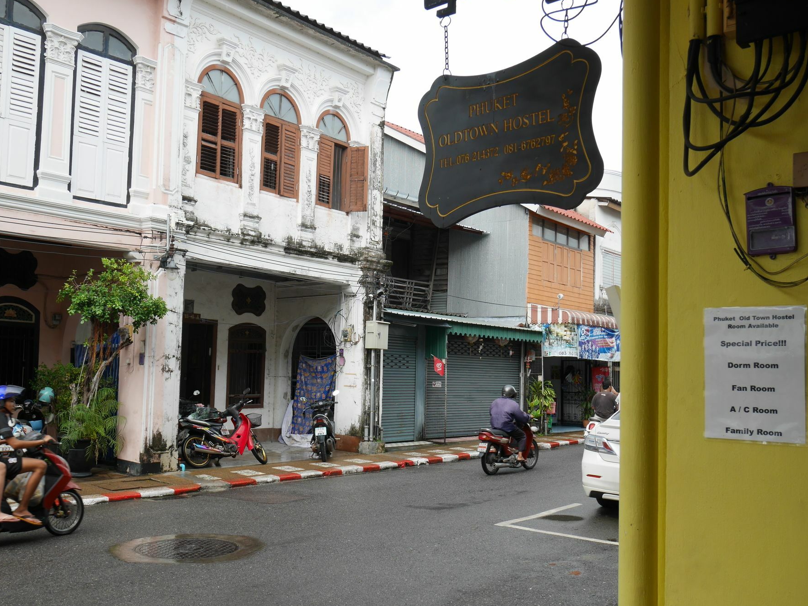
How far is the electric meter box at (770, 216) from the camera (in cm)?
273.8
